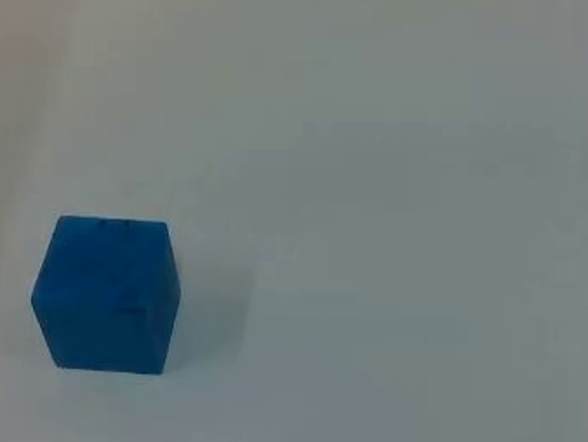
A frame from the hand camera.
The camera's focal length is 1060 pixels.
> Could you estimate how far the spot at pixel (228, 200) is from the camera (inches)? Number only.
21.3
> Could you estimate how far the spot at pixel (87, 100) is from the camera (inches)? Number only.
23.7
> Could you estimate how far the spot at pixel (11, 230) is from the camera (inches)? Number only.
21.0
